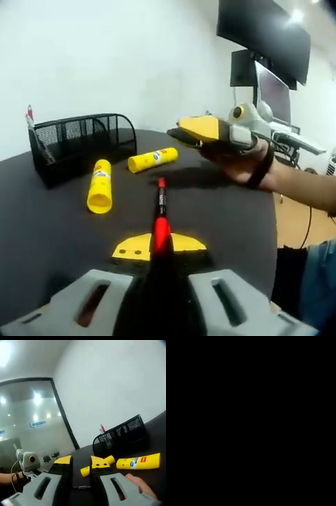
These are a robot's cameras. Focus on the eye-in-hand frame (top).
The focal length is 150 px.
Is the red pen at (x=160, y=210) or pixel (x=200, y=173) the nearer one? the red pen at (x=160, y=210)
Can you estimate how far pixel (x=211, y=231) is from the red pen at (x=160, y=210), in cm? 6.2 centimetres
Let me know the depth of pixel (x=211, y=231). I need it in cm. 14.6 centimetres
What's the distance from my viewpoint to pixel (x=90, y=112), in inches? 23.1 inches
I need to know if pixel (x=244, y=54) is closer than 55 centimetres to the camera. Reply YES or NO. NO
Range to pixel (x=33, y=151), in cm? 21.7 centimetres
